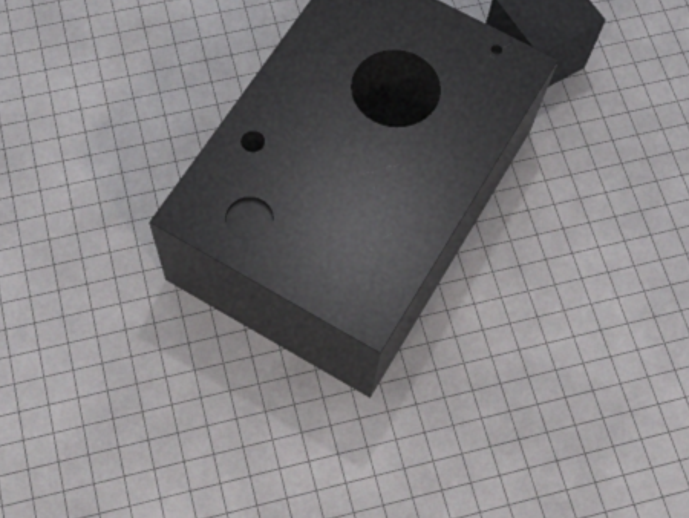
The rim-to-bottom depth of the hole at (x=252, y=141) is 1.8 cm.
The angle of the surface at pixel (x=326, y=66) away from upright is 90 deg.
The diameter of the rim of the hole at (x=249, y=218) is 2.4 cm.
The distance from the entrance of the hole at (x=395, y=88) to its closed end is 5.4 cm.
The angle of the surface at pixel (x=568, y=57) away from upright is 0 deg.
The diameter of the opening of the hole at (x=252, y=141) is 1.2 cm.
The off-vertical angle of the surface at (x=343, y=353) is 0 deg.
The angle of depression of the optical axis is 67 deg.
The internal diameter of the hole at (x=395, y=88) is 4.7 cm.
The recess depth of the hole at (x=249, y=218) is 0.3 cm.
